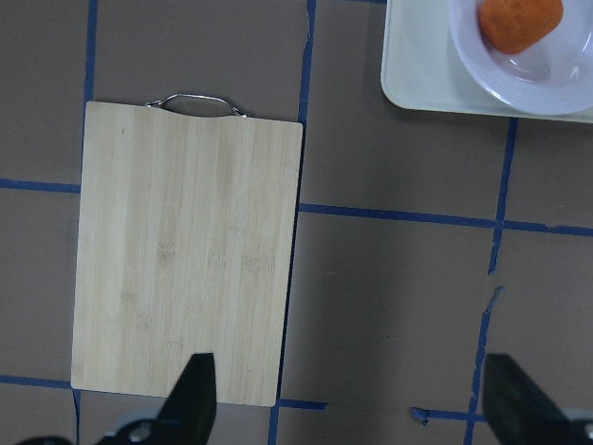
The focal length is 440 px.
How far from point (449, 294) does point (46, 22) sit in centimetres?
55.1

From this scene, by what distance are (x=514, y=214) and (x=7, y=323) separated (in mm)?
609

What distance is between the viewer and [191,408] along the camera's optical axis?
12.0 centimetres

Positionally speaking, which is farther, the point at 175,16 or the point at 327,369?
the point at 327,369

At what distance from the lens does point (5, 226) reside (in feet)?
1.677

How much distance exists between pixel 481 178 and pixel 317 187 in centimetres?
18.9

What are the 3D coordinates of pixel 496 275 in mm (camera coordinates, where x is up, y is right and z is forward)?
(-62, 234, 512)

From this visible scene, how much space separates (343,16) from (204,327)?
0.386m

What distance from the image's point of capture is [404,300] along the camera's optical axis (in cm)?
51.6

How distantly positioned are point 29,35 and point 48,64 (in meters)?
0.038

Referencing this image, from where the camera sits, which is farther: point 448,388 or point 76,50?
point 448,388

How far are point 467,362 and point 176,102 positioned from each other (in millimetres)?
455

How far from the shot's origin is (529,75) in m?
0.494

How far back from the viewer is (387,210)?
1.665 ft

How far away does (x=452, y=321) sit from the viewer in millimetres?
518

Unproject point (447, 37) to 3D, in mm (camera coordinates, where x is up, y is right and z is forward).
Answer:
(207, 168, 490)

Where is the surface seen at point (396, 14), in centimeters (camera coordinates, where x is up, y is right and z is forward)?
(23.0, 11.0, 48.6)

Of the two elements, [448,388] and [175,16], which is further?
[448,388]

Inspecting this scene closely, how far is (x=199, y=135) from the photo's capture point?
49.2 cm

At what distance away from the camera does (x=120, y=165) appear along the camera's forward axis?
49.4 centimetres

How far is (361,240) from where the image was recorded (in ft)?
1.676
